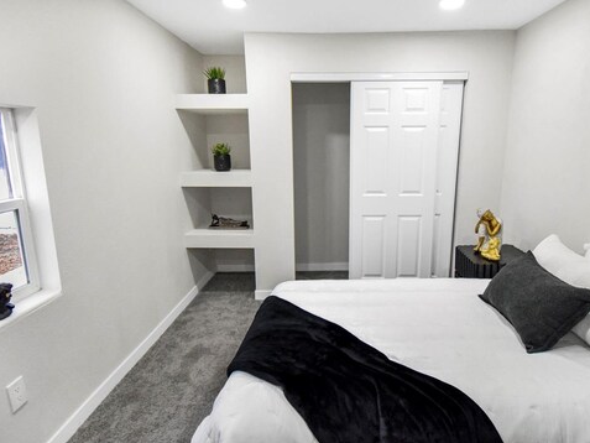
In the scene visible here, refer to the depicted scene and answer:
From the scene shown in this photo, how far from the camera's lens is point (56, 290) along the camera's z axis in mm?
1864

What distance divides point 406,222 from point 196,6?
2450 millimetres

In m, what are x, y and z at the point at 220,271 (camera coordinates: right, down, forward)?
(-0.85, 0.59, 4.12)

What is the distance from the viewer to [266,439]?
3.87 ft

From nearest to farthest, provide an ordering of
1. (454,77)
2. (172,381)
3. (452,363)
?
(452,363) → (172,381) → (454,77)

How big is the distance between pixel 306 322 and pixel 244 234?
1.71m

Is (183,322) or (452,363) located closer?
(452,363)

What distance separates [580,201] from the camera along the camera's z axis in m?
1.98

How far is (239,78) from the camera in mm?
3708

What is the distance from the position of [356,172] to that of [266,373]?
2180 millimetres

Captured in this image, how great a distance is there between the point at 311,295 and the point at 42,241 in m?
1.43

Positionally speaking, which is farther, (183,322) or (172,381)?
(183,322)

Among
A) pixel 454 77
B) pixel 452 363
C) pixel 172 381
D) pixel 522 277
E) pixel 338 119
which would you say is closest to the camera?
pixel 452 363

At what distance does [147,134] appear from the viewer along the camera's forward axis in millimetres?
2657

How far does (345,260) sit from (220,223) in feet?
4.91

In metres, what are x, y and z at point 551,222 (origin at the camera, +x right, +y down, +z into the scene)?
(1.85, 0.00, 2.29)

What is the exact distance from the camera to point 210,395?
2.15m

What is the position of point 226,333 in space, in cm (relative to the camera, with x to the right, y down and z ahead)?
(-53, 90, 283)

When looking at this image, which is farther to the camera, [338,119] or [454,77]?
[338,119]

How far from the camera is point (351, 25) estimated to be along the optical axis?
8.77 feet

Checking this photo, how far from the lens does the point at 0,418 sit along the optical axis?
155 centimetres

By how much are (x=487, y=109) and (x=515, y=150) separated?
1.45 feet

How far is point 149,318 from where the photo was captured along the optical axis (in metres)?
2.70
